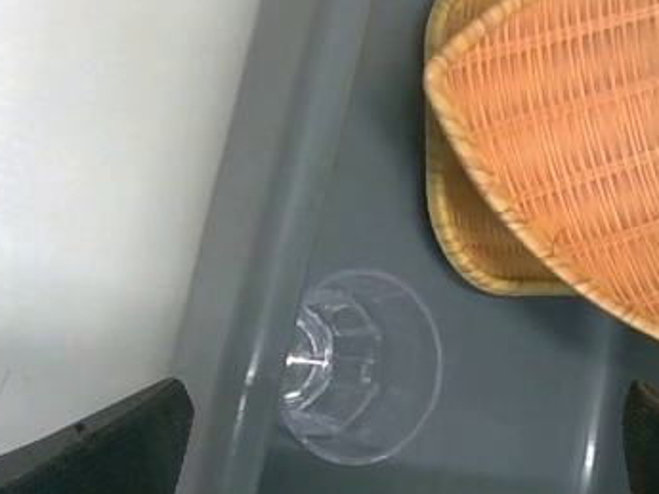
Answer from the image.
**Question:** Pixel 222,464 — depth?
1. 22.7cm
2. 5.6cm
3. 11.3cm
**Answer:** 1. 22.7cm

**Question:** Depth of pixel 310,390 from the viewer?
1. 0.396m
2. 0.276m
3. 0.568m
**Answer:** 1. 0.396m

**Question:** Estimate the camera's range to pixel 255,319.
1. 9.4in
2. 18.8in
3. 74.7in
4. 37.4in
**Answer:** 1. 9.4in

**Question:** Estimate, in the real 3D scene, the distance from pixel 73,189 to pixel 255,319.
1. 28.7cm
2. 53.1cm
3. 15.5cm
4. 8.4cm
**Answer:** 3. 15.5cm

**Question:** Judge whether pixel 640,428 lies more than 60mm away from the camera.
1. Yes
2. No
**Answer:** 1. Yes

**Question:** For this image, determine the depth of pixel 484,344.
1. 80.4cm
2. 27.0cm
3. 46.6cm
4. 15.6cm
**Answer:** 3. 46.6cm

